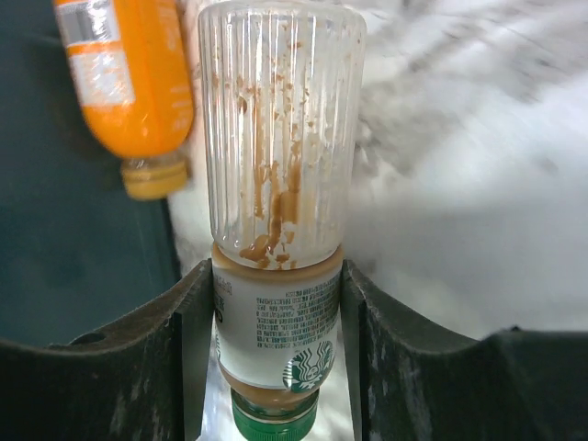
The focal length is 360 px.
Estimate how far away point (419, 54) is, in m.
0.127
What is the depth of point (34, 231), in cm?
22.2
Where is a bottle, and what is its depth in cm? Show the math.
Position in the image: (123, 45)
Edges: (79, 104), (189, 84)
Apparent span = √((189 − 79)² + (104 − 84)²) = 112 px
Physical span ≈ 6.4 cm
Distance = focal length × physical span / apparent span = 360 × 6.4 / 112 = 20.6 cm
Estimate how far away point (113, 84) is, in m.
0.195
